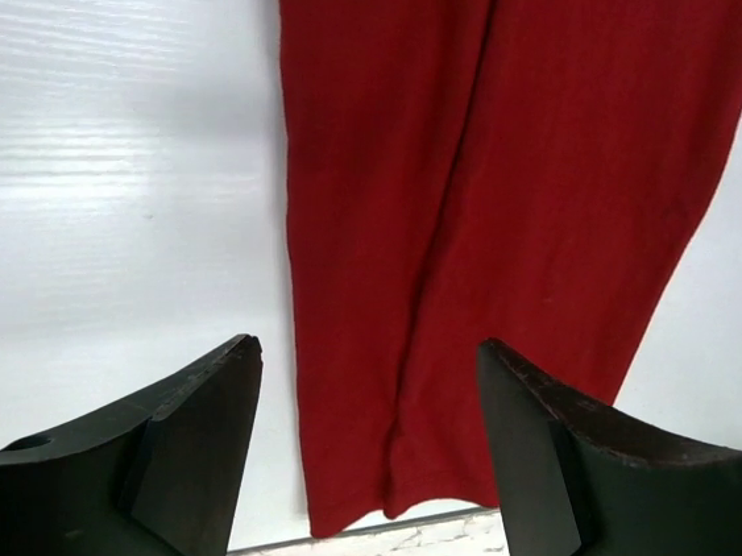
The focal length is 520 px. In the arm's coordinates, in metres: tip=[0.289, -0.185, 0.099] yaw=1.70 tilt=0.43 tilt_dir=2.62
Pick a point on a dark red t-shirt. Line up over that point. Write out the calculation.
Dark red t-shirt: at (492, 161)
Where the gripper would land: (325, 230)
Gap right in the image ≈ 0.071 m
Gap up in the image ≈ 0.025 m
Image right, in the arm's axes = (cos(yaw), sin(yaw)) = (cos(1.70), sin(1.70)) = (-0.129, 0.992)
Image up, in the arm's axes = (-sin(yaw), cos(yaw)) = (-0.992, -0.129)
Move = gap right × image right + gap up × image up = 0.071 × (-0.129, 0.992) + 0.025 × (-0.992, -0.129) = (-0.034, 0.067) m
Goal = tip + move = (0.289, -0.185) + (-0.034, 0.067) = (0.255, -0.118) m
Length of the move = √((-0.034)² + 0.067²) = 0.075 m
Lined up before the move (within 0.02 m)? 0.075 ≥ 0.02, so no
